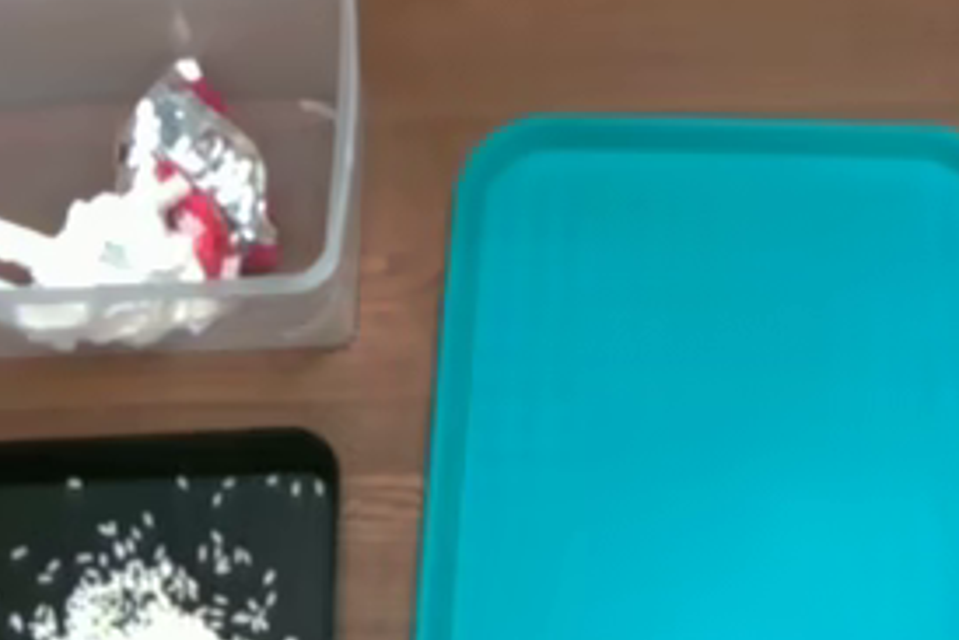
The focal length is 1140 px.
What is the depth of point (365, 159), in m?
0.637
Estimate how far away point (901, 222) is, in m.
0.617
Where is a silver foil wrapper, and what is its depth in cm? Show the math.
Pixel: (183, 134)
Edges: (141, 98), (265, 195)
Size in pixels = √((265 - 141)² + (195 - 98)²) = 157 px
True size ≈ 8.6 cm
Distance = focal length · true size / size in pixels = 1140 · 8.6 / 157 = 62.4 cm
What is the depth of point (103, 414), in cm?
58.0
